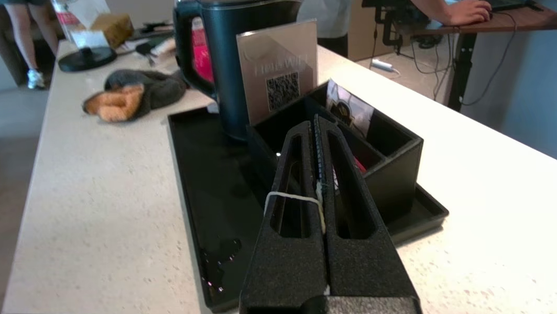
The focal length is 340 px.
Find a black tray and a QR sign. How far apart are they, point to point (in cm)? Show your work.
Black tray: at (225, 190), depth ≈ 40.8 cm
QR sign: at (283, 91), depth ≈ 43.8 cm
Offset in the image plane ≈ 14.3 cm
Depth offset = 43.8 - 40.8 = 3.0 cm
Total distance = sqrt(offset in the image plane^2 + depth offset^2) = sqrt(14.3^2 + 3.0^2) = 14.6 cm
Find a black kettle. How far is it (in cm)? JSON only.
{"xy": [241, 10], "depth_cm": 39.2}
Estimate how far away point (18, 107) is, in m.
2.842
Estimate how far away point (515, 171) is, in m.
0.391
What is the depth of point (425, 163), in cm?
41.8
